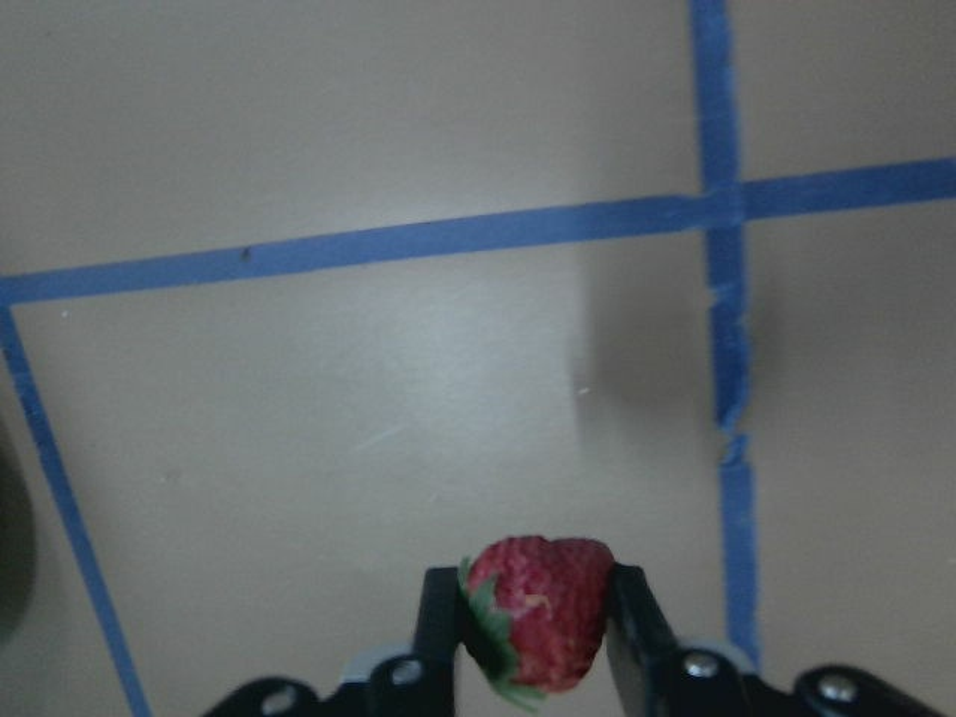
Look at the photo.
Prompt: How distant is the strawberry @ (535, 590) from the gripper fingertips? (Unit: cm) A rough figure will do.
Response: About 2 cm.

